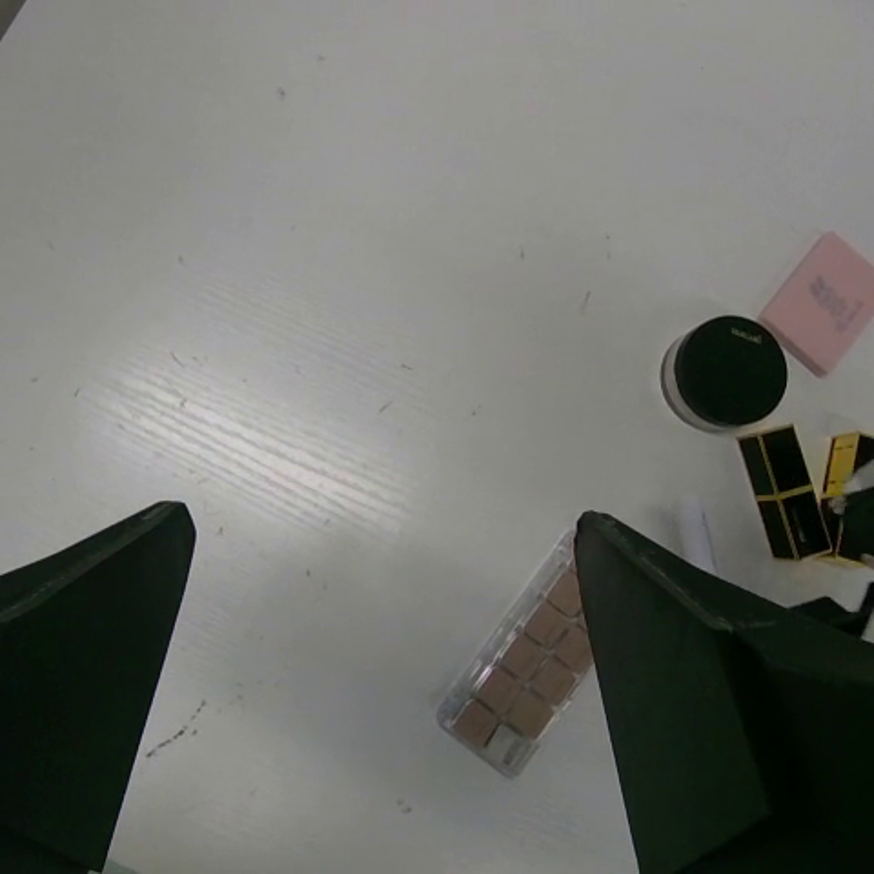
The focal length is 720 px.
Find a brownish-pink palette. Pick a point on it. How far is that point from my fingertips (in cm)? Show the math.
Where the fingertips would meet: at (378, 523), depth ~ 14.9 cm
Brownish-pink palette: at (523, 678), depth ~ 37.5 cm
Forward = object depth - fingertip depth = 37.5 - 14.9 = 22.6 cm
Right of the fingertips ~ 6.7 cm
Down from the fingertips ~ 10.7 cm
Distance = sqrt(forward**2 + right**2 + down**2) = sqrt(22.6**2 + 6.7**2 + 10.7**2) = 25.9 cm
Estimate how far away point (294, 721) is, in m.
0.37
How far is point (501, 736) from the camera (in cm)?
37.1
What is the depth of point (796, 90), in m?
0.45
